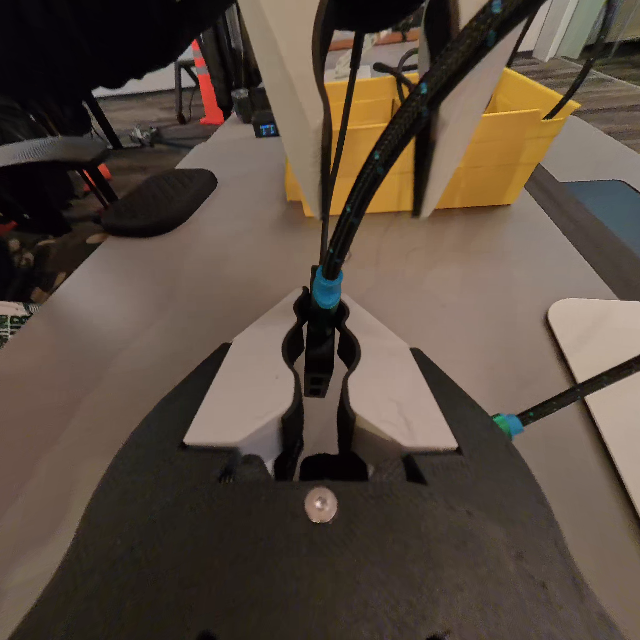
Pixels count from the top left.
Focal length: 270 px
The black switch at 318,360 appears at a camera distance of 116 mm.
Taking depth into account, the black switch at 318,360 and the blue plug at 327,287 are 36 mm apart.
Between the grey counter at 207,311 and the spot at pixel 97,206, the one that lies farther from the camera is the spot at pixel 97,206.
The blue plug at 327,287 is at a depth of 95 mm.
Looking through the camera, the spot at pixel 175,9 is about 167 mm away.
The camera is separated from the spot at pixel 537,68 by 3272 mm.
